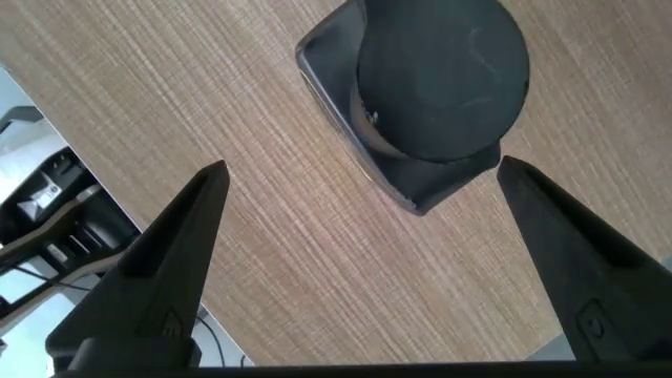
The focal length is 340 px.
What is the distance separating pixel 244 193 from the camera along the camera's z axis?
0.191m

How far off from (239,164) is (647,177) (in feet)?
0.753

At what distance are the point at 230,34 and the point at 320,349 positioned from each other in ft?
0.607

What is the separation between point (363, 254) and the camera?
0.641ft

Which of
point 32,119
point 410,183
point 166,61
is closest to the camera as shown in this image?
point 410,183

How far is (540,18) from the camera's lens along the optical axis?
0.183 m

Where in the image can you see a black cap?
(441, 74)

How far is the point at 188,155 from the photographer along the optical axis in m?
0.189

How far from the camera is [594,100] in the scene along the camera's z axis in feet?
0.615

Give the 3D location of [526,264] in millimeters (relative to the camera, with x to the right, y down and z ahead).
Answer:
(111, 45, 198)

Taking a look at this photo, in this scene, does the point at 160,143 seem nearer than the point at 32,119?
Yes

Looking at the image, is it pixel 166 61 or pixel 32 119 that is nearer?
pixel 166 61

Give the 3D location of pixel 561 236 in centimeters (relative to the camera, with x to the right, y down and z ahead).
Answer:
(5.8, 1.3, 8.8)

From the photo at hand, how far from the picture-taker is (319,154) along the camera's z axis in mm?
189

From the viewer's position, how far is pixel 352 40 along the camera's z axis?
0.081 meters

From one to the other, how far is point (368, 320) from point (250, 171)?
110 millimetres

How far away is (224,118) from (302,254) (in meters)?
0.087

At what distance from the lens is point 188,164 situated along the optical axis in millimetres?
189
